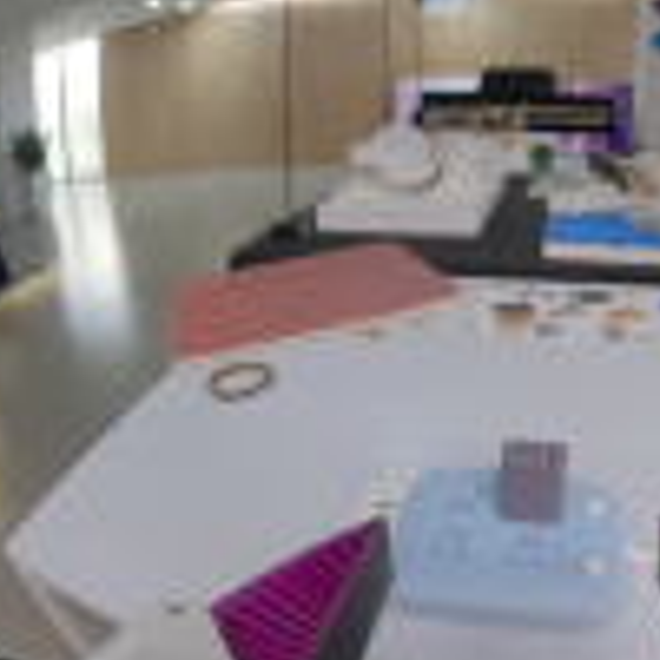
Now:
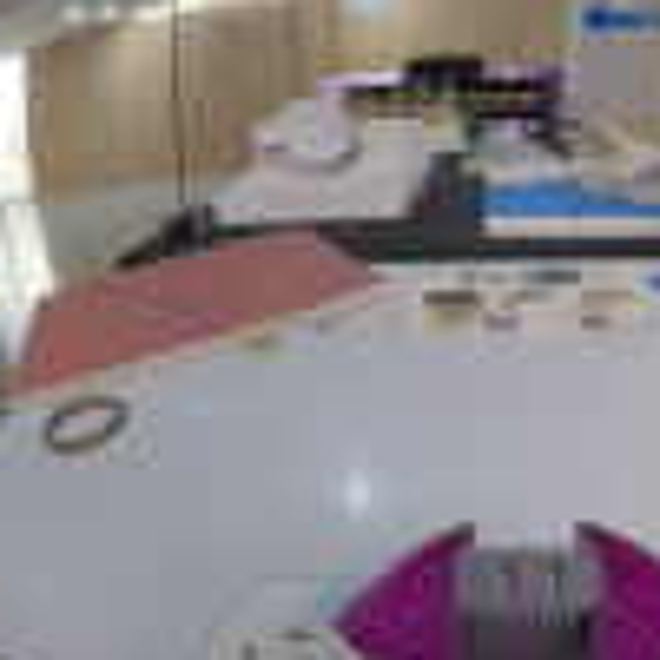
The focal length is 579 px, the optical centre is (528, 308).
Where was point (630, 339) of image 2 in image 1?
[638, 348]
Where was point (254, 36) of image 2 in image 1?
[333, 35]
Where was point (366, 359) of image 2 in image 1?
[449, 349]
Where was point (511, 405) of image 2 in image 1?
[545, 385]
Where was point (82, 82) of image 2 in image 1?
[159, 68]
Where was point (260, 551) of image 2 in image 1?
[380, 458]
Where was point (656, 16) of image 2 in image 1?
out of view
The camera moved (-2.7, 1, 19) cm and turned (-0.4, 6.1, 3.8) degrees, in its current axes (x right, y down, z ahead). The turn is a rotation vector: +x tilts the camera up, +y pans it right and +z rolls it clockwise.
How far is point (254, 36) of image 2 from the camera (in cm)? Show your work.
Match in image 1: (333, 35)
Lens distortion: too large to triangulate
Depth by eye ≈ 490.2 cm
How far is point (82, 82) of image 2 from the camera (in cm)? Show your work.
Match in image 1: (159, 68)
Lens distortion: too large to triangulate
Depth by eye ≈ 469.5 cm
